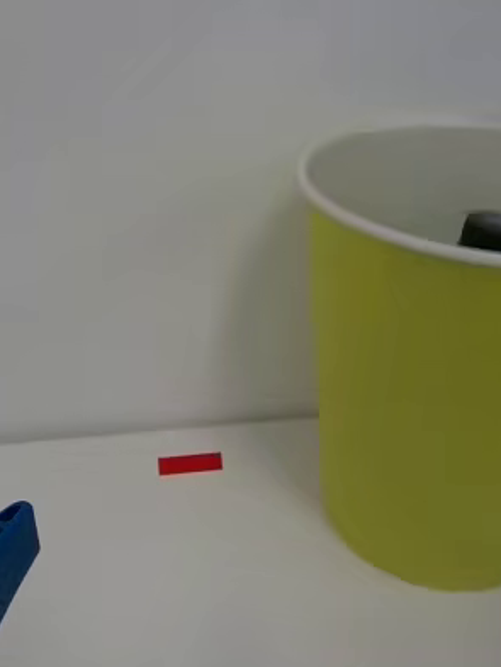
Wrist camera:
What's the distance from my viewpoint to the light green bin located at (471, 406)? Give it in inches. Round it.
12 inches, roughly.
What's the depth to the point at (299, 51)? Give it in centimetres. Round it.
It's about 39 centimetres away.
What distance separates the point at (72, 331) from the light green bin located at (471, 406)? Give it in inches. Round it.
Looks like 11 inches.
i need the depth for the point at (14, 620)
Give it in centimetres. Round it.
Around 39 centimetres.
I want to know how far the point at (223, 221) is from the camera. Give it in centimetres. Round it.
Approximately 44 centimetres.
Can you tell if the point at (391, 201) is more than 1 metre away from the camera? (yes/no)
no
